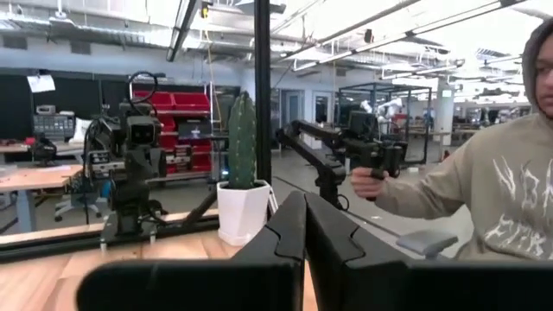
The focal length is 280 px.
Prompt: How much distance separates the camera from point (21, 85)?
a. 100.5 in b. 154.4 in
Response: b

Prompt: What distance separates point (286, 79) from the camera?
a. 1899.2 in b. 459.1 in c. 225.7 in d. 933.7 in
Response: c

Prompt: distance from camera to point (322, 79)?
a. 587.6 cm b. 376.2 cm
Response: a

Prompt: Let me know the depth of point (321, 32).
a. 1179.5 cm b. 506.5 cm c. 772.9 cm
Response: b

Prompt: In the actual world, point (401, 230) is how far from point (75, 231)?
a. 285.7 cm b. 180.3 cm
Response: a

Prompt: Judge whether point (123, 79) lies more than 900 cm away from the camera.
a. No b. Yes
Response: a

